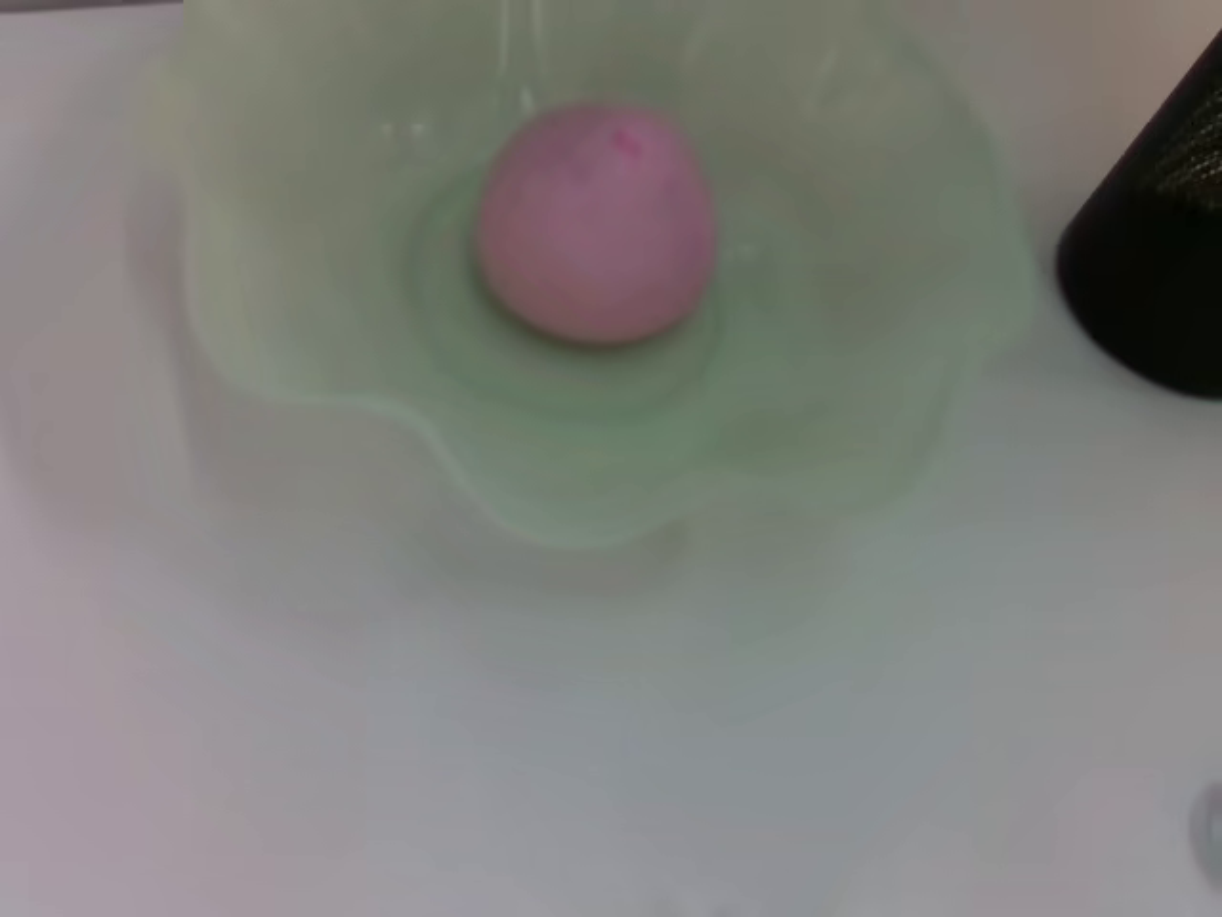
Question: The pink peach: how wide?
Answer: Roughly 6.4 centimetres

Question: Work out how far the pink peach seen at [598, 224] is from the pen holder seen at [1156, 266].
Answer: Roughly 16.6 centimetres

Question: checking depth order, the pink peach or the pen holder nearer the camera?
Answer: The pink peach

